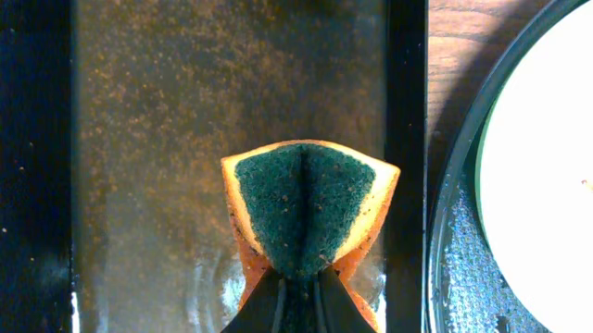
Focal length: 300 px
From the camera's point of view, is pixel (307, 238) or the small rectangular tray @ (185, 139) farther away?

The small rectangular tray @ (185, 139)

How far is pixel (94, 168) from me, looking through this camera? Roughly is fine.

0.17 metres

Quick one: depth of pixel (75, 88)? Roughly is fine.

0.17 metres

